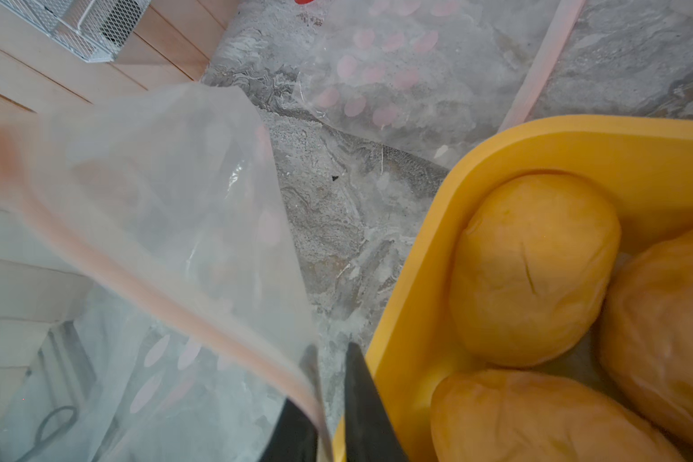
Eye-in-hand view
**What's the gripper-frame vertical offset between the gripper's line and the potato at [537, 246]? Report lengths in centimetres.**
up: 1.4cm

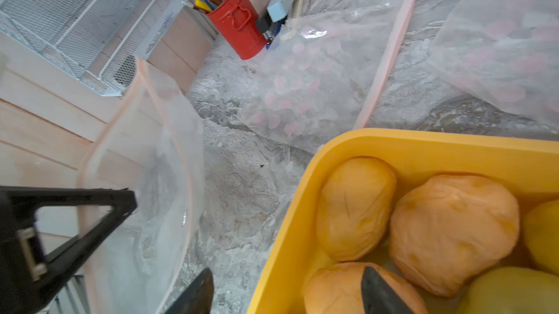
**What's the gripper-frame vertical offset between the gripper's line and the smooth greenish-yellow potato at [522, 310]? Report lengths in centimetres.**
down: 2.8cm

